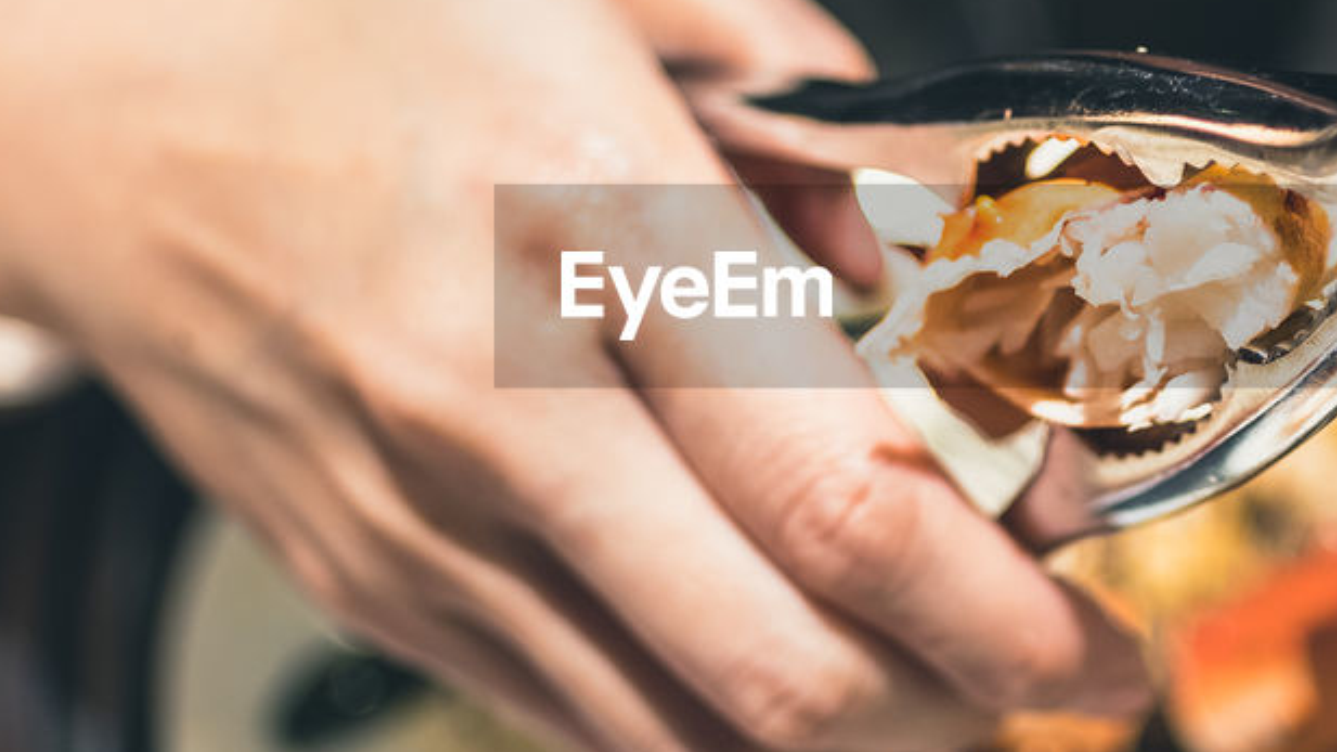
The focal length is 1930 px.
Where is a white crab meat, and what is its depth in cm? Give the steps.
Pixel: (1110, 293)
Endpoints: (872, 339), (1322, 256)
Size in the image = √((1322 - 872)² + (339 - 256)²) = 458 px
Physical size ≈ 4.9 cm
Distance = focal length × physical size / size in the image = 1930 × 4.9 / 458 = 20.6 cm
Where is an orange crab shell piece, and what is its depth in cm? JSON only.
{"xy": [1327, 655], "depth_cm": 31.0}
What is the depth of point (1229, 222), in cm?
20.2
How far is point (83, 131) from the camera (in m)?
0.287
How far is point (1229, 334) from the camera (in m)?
0.206
